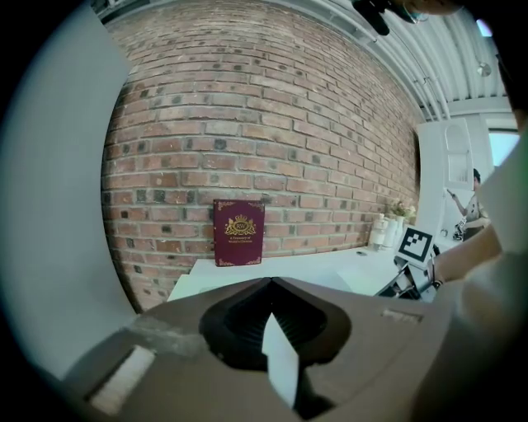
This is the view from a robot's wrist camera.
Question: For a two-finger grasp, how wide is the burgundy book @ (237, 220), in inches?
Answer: Looks like 6.0 inches.

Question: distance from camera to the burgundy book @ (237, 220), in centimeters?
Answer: I'd estimate 37.2 centimeters.

